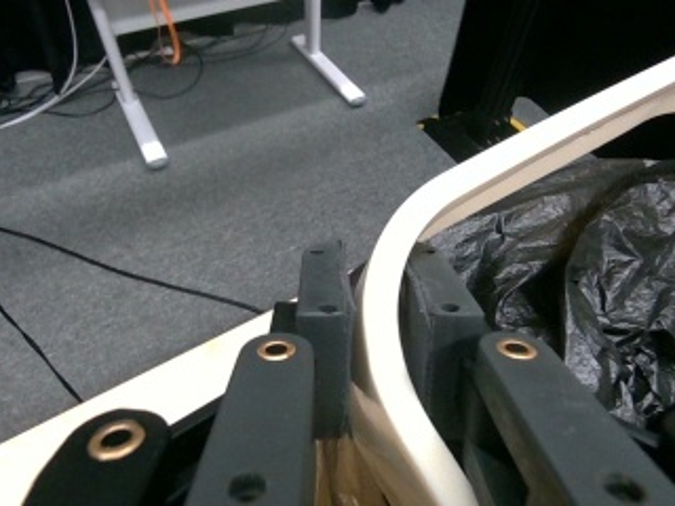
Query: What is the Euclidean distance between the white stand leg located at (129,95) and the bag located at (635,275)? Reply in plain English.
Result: Somewhere around 1.71 meters.
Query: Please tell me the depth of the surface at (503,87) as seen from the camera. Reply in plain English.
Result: Close to 1.42 meters.
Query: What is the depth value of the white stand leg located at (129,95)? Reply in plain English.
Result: Its depth is about 1.55 meters.
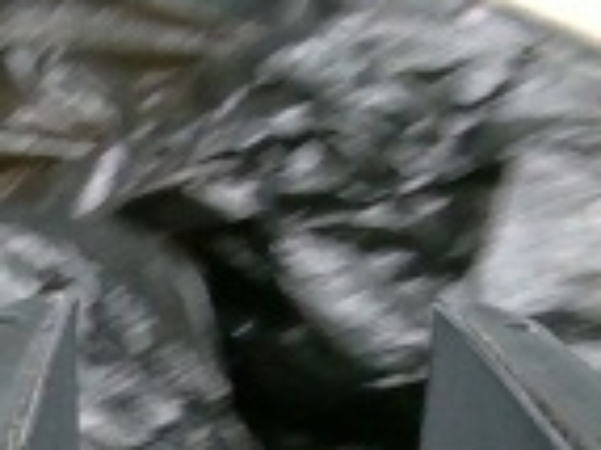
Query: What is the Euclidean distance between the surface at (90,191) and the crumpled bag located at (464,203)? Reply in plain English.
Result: Somewhere around 0.06 meters.
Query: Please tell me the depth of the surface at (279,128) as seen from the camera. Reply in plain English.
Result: Close to 0.15 meters.
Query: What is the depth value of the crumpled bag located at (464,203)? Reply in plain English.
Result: Its depth is about 0.14 meters.
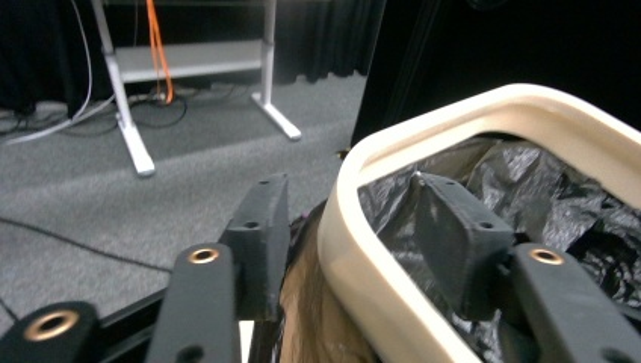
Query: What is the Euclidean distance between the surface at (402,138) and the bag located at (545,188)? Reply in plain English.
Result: Somewhere around 0.08 meters.
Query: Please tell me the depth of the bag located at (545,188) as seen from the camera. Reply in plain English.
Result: Close to 0.17 meters.
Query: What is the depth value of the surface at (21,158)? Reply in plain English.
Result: Its depth is about 1.34 meters.
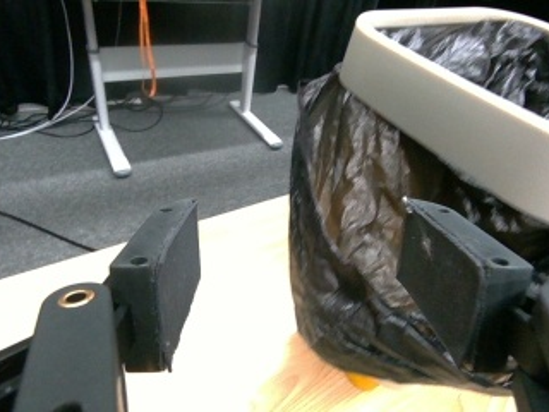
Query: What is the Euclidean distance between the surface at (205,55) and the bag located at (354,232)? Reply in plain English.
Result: Somewhere around 1.82 meters.
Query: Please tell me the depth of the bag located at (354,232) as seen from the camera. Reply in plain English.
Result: Close to 0.19 meters.
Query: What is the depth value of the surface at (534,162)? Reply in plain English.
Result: Its depth is about 0.15 meters.
